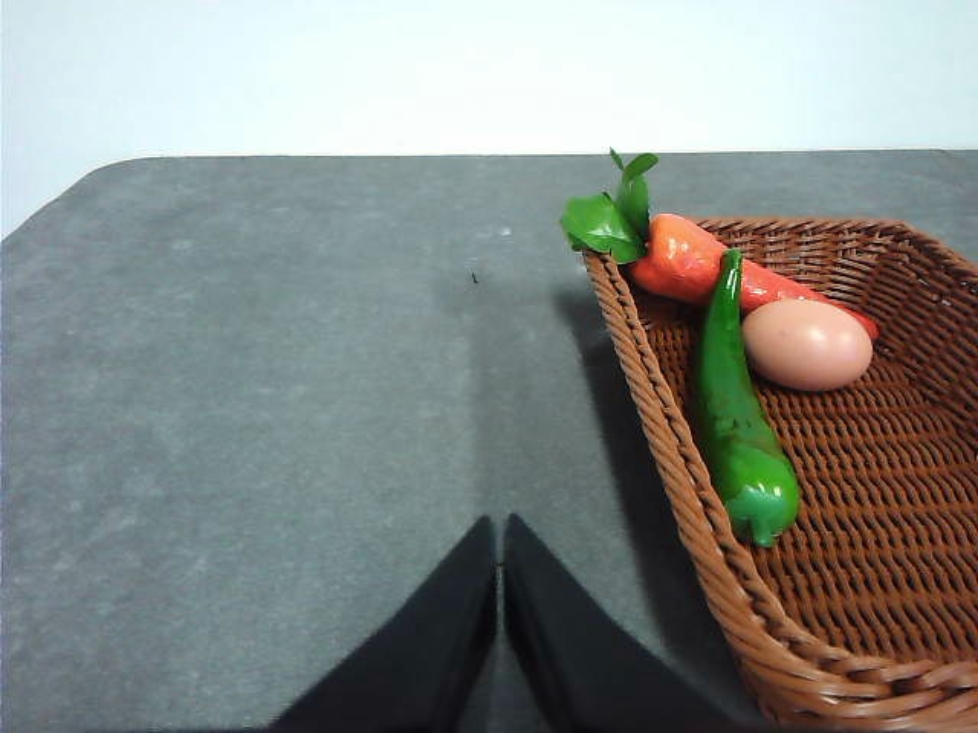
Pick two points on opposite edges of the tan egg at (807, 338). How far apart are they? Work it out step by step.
Real size ≈ 4.3 cm
Edge pixels: (807, 301), (807, 390)
Apparent size = 390 − 301 = 89 px
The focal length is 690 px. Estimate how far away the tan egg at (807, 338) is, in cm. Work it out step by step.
Depth = focal length × real size ÷ apparent size = 690 × 4.3 ÷ 89 = 33.3 cm
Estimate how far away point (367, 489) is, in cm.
30.4
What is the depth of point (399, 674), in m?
0.074
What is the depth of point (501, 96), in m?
0.687
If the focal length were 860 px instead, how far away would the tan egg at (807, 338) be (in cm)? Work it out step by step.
Depth = focal length × real size ÷ apparent size = 860 × 4.3 ÷ 89 = 41.6 cm
